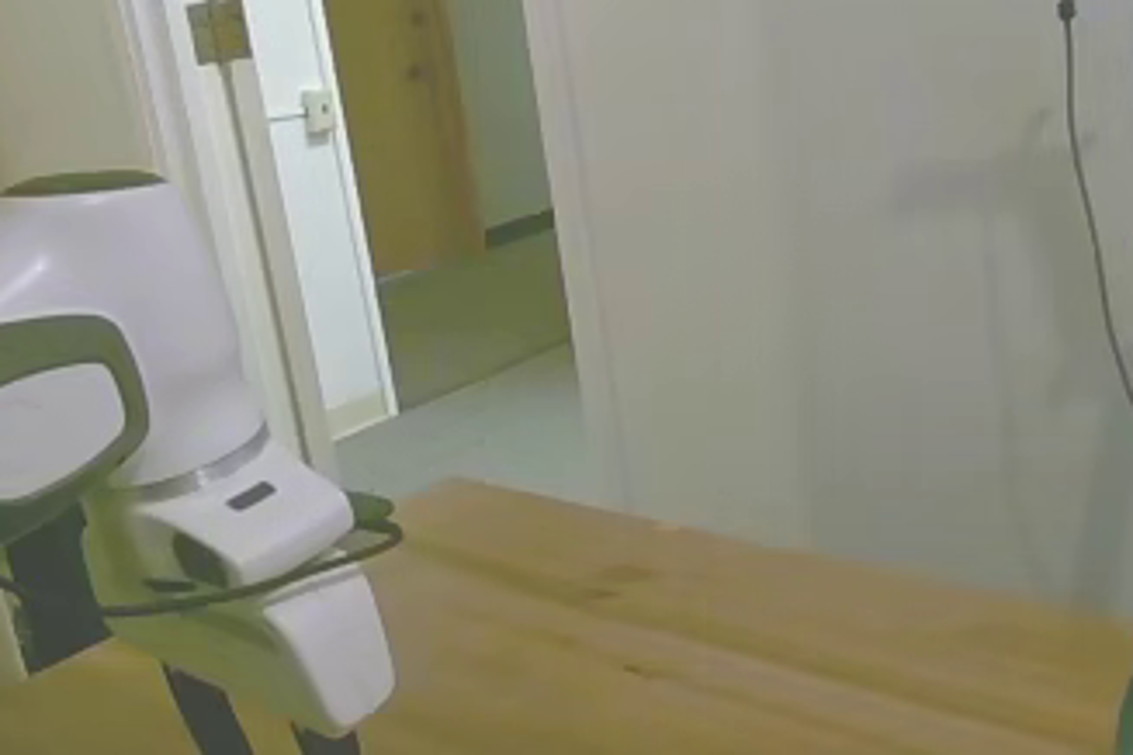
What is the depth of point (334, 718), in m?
0.602
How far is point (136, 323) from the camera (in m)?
0.574
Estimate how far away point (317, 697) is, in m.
0.598
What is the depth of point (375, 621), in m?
0.614
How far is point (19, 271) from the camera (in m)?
0.547
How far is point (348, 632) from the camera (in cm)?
60.3
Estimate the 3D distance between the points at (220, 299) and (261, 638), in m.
0.155
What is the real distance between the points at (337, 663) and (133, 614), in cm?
16.1
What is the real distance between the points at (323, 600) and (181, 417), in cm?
10.2
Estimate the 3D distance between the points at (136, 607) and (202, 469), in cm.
13.3
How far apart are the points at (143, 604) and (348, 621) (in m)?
0.145
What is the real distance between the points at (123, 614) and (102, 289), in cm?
22.2
